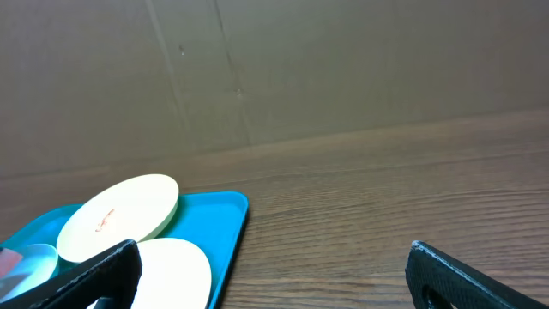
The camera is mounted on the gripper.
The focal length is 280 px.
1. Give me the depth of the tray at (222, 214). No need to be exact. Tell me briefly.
The scene depth at the tray at (222, 214) is 425 millimetres.
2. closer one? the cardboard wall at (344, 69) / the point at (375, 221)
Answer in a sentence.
Looking at the cardboard wall at (344, 69) and the point at (375, 221), what sits nearer the lens is the point at (375, 221).
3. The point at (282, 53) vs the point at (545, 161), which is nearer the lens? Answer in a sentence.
For the point at (282, 53) versus the point at (545, 161), closer to the camera is the point at (545, 161).
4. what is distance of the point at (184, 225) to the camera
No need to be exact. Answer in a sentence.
The estimated depth of the point at (184, 225) from the camera is 419 millimetres.
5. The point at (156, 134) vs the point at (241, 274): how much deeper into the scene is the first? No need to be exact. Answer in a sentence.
The depth of the point at (156, 134) exceeds that of the point at (241, 274) by 364 millimetres.
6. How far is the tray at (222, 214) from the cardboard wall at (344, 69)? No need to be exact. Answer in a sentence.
From the tray at (222, 214) to the cardboard wall at (344, 69) it is 361 millimetres.
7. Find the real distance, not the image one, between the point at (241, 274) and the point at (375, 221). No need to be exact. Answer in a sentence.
From the point at (241, 274) to the point at (375, 221) it is 175 millimetres.
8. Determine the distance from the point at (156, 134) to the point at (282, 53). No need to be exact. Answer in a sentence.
The distance from the point at (156, 134) to the point at (282, 53) is 363 millimetres.
